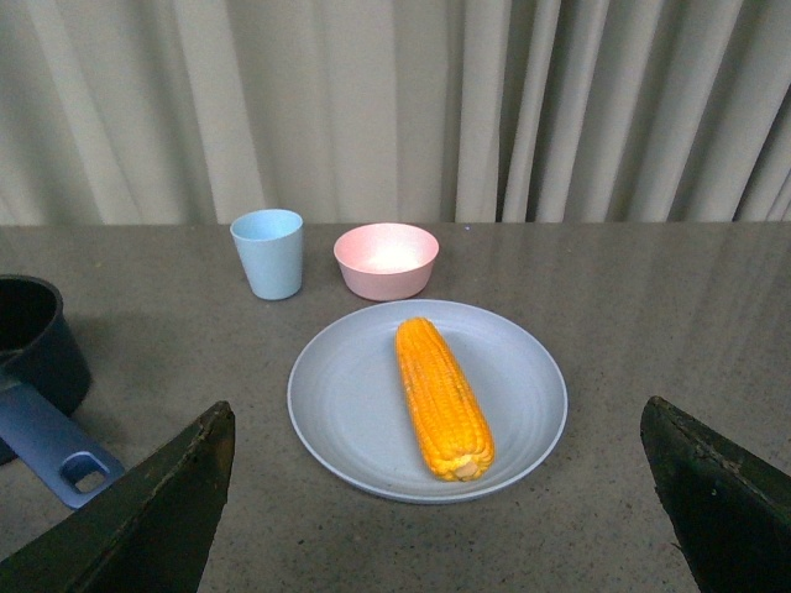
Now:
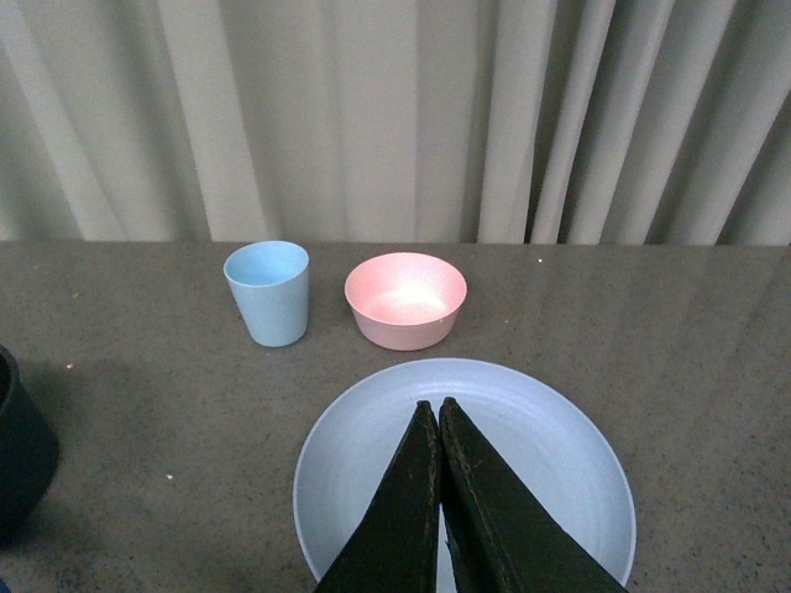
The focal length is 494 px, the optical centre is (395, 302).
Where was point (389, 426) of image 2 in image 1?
[370, 353]
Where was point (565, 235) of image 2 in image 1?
[533, 214]
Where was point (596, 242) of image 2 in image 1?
[560, 220]
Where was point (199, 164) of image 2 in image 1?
[207, 153]
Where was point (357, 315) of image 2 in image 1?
[343, 269]
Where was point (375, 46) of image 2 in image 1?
[358, 46]
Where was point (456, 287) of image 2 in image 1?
[430, 247]
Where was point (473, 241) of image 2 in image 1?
[452, 221]
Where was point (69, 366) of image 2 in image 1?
[96, 316]
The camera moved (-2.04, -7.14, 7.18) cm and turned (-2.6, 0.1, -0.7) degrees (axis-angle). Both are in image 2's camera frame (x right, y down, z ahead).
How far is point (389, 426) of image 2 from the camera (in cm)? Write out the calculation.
Same point in image 1: (370, 353)
Lens distortion: small
Without the rotation = (370, 353) rotated by (2.6, -0.1, 0.7) degrees = (369, 330)
Parallax in y = 330 - 426 = -96 px
Pixels from centre = 330 - 302 = 28 px
Depth = (focal length * move down - pixels from centre * move ahead) / parallax = (494 * (-7.14) - 28 * 7.18) / (-96) = (-3527.16 - 201.04) / (-96) = -3728.2 / (-96) = 38.8 cm
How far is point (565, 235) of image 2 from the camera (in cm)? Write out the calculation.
Same point in image 1: (533, 214)
Lens distortion: small
Without the rotation = (533, 214) rotated by (2.6, -0.1, 0.7) degrees = (535, 192)
Parallax in y = 192 - 235 = -43 px
Pixels from centre = 192 - 302 = -110 px
Depth = (focal length * move down - pixels from centre * move ahead) / parallax = (494 * (-7.14) - (-110) * 7.18) / (-43) = (-3527.16 - (-789.8)) / (-43) = -2737.36 / (-43) = 63.7 cm
